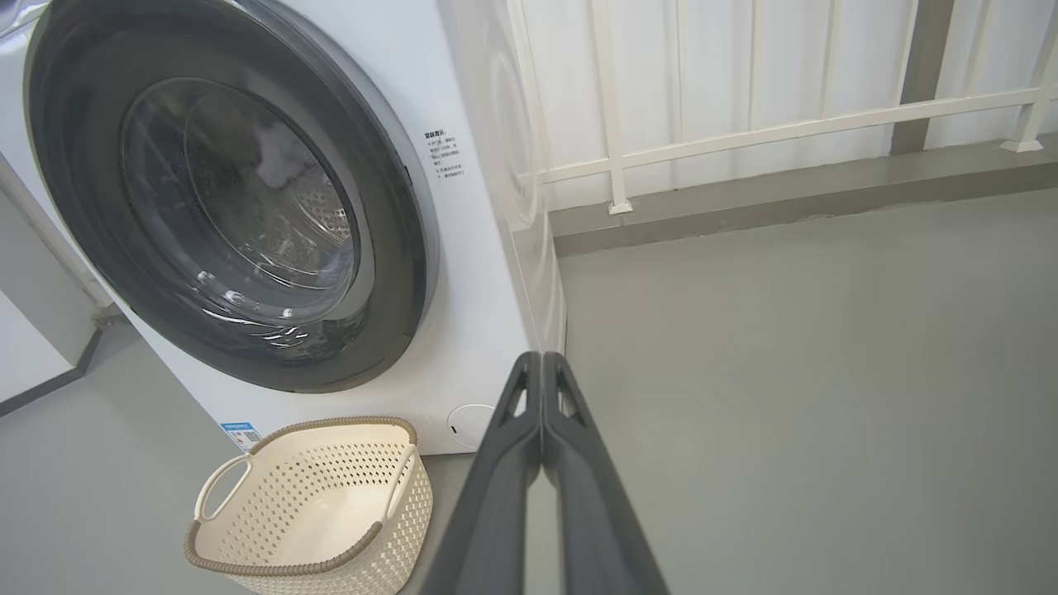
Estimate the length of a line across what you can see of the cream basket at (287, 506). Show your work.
Physical span ≈ 30.6 cm
Edge pixels: (195, 506), (431, 506)
Span in the image = 431 − 195 = 236 px
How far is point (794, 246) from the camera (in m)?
0.961
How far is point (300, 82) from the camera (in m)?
0.323
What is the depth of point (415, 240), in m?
0.391
